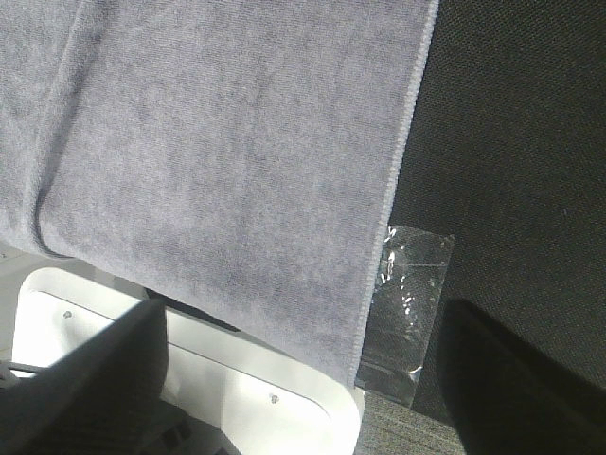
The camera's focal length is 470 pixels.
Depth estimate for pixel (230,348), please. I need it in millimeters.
587
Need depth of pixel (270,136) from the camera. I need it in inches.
12.2
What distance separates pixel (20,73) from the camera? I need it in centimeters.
34.7
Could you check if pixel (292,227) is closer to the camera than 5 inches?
No
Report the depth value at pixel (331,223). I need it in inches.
12.2
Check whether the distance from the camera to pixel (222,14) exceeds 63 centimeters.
No
